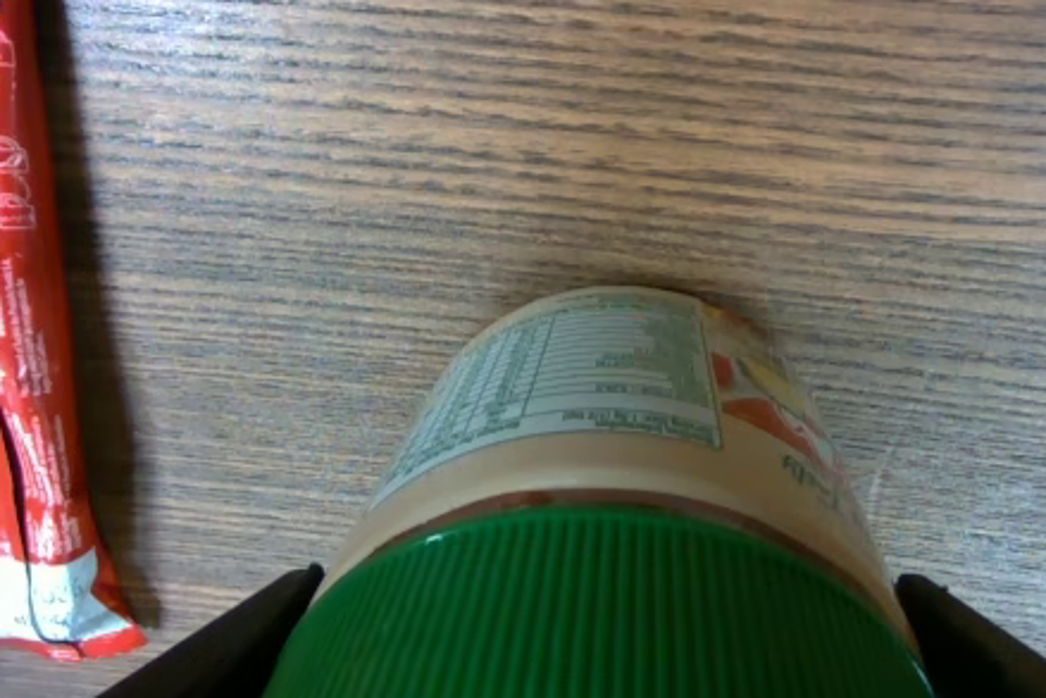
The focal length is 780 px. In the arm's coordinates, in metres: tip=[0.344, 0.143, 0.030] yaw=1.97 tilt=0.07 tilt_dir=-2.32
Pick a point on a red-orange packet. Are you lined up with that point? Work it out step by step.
Red-orange packet: at (72, 622)
Where the gripper would land: (615, 441)
Offset right in the image ~ -0.101 m
Offset up in the image ~ -0.037 m
Image right, in the arm's axes = (cos(yaw), sin(yaw)) = (cos(1.97), sin(1.97)) = (-0.389, 0.921)
Image up, in the arm's axes = (-sin(yaw), cos(yaw)) = (-0.921, -0.389)
Move = offset right * image right + offset up * image up = -0.101 * (-0.389, 0.921) + (-0.037) * (-0.921, -0.389) = (0.073, -0.079) m
Goal = tip + move = (0.344, 0.143) + (0.073, -0.079) = (0.417, 0.064) m
Distance to move = sqrt(0.073**2 + (-0.079)**2) = 0.108 m
Lined up (within 0.02 m)? 0.108 >= 0.02, so no
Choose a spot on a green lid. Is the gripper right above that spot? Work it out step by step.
Green lid: at (558, 630)
Where the gripper would land: (615, 441)
Offset right in the image ~ -0.002 m
Offset up in the image ~ 0.028 m, ignoring height (the point only appears below the landing spot because of the viewpoint)
Image right, in the arm's axes = (cos(yaw), sin(yaw)) = (cos(1.97), sin(1.97)) = (-0.389, 0.921)
Image up, in the arm's axes = (-sin(yaw), cos(yaw)) = (-0.921, -0.389)
Move = offset right * image right + offset up * image up = -0.002 * (-0.389, 0.921) + 0.028 * (-0.921, -0.389) = (-0.025, -0.013) m
Goal = tip + move = (0.344, 0.143) + (-0.025, -0.013) = (0.319, 0.130) m
Distance to move = sqrt((-0.025)**2 + (-0.013)**2) = 0.028 m
Lined up (within 0.02 m)? 0.028 >= 0.02, so no
